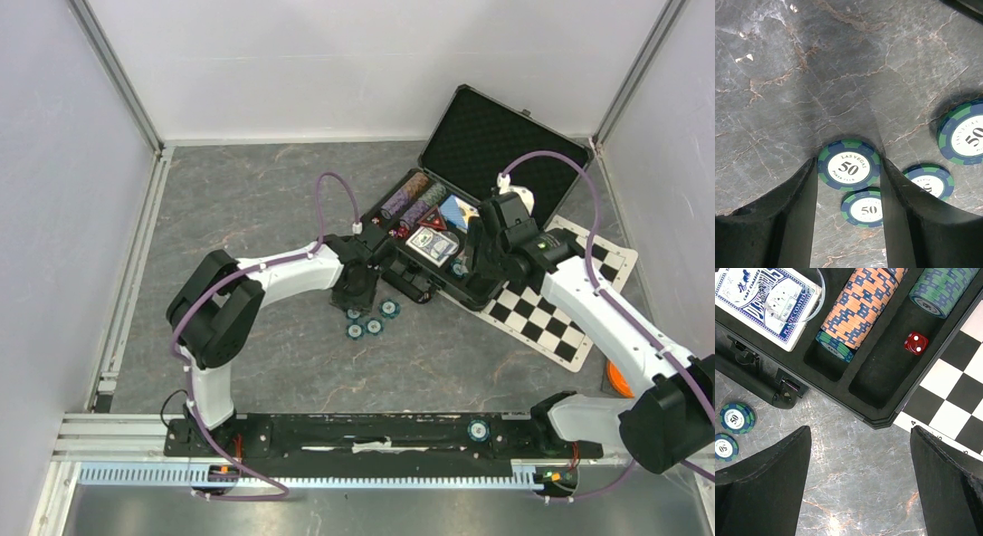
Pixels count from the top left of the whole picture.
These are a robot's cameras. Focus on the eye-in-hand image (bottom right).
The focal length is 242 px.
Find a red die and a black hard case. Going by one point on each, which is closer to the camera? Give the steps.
Red die: pixel (916, 342), depth ~ 22.8 cm
Black hard case: pixel (878, 369), depth ~ 25.3 cm
Comparison: 22.8 < 25.3
Closer: red die
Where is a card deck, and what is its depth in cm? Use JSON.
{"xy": [767, 298], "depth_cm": 21.3}
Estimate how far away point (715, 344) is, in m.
0.293
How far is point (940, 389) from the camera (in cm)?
28.3
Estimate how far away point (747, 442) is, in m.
0.320
